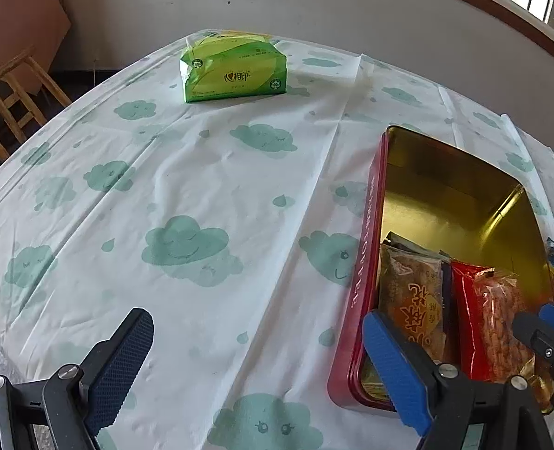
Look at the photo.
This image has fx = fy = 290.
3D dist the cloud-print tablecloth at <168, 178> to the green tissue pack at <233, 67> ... 17.3 centimeters.
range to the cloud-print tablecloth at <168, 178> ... 25.0 centimeters.
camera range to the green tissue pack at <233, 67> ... 31.4 centimeters.
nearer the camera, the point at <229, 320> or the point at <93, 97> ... The point at <229, 320>.
